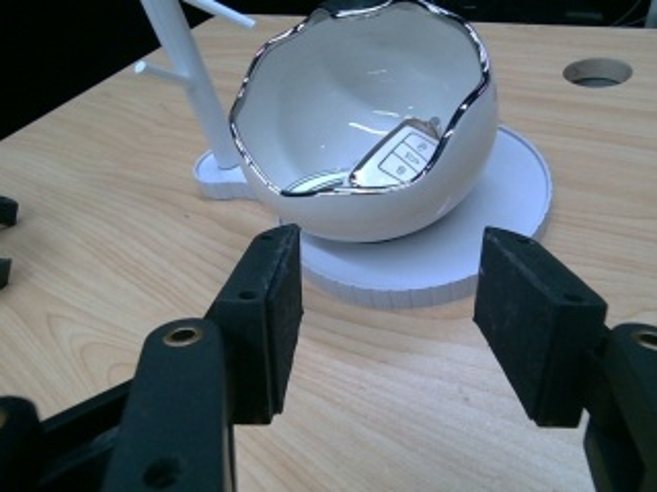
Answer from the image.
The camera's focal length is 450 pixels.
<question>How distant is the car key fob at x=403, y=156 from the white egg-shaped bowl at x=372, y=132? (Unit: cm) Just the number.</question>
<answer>4.0</answer>
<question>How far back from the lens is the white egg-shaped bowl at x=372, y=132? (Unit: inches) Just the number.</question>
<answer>10.7</answer>
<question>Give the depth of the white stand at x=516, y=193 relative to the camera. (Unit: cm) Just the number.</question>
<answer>25.2</answer>
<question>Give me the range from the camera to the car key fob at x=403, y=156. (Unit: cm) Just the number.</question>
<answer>24.1</answer>
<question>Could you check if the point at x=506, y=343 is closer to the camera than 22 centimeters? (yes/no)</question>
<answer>yes</answer>
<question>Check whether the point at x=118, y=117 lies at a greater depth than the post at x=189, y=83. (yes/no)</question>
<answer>yes</answer>
